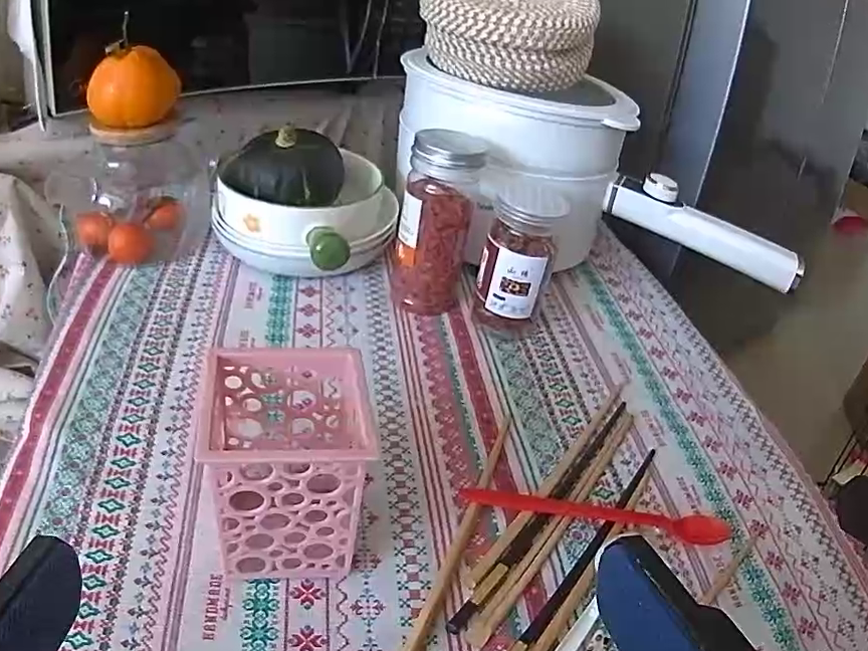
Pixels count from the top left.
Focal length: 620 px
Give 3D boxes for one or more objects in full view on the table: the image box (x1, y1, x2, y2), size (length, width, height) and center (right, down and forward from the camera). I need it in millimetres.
1. pink plastic basket: [195, 349, 380, 578], [78, 77, 98], [-74, 72, 297] mm

